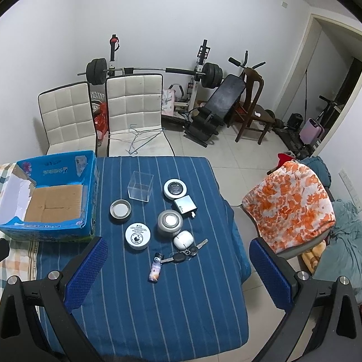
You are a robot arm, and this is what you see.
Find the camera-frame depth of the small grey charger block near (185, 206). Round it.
Depth: 0.52 meters.
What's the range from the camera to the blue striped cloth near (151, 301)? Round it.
About 0.35 meters.
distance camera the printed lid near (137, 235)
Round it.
It's roughly 0.43 meters from the lens.
